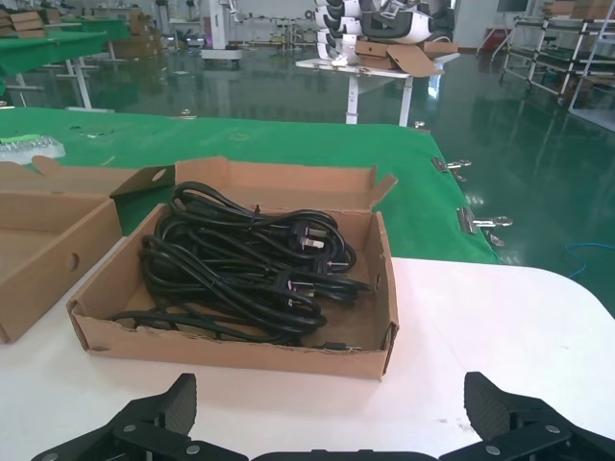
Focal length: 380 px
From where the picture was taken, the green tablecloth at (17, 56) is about 234 centimeters away.
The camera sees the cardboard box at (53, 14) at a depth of 348 centimeters.
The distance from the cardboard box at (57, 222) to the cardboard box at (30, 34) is 306 centimeters.
